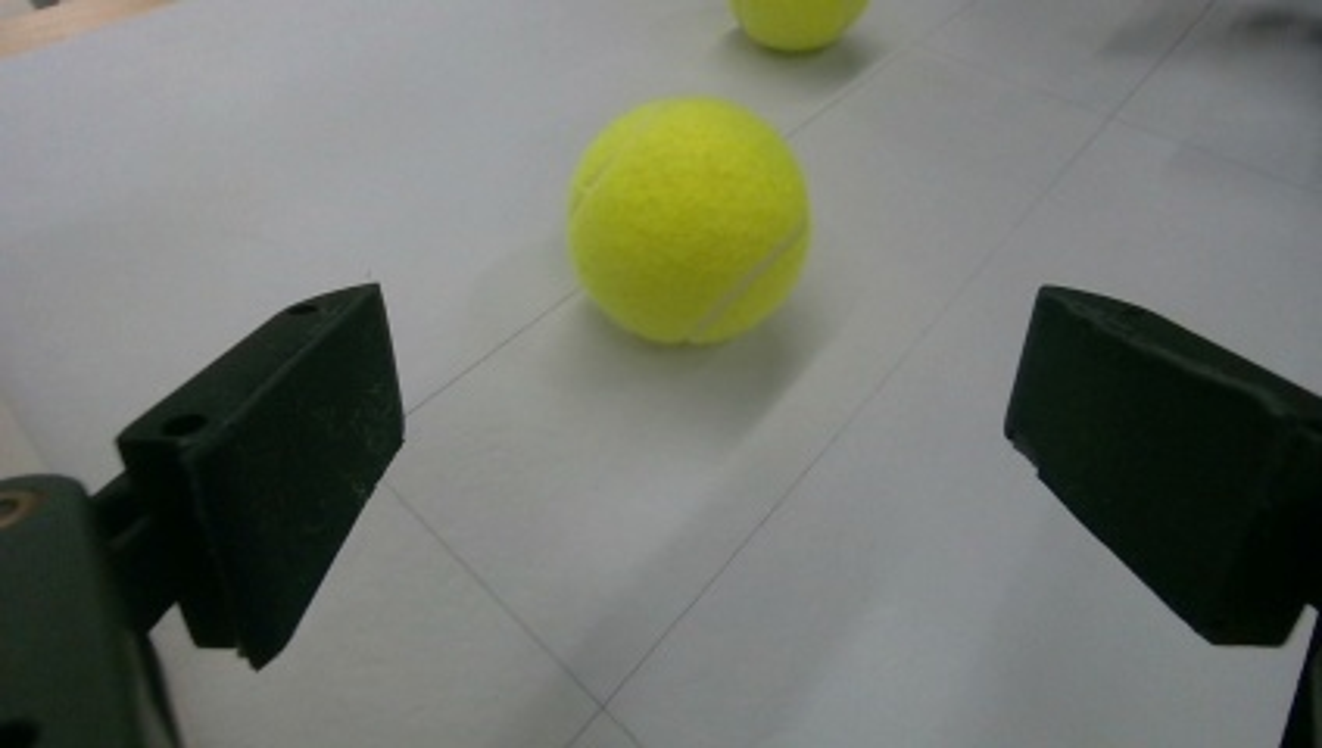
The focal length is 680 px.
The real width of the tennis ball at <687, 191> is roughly 2.4 inches.
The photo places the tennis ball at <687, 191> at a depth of 6.2 inches.
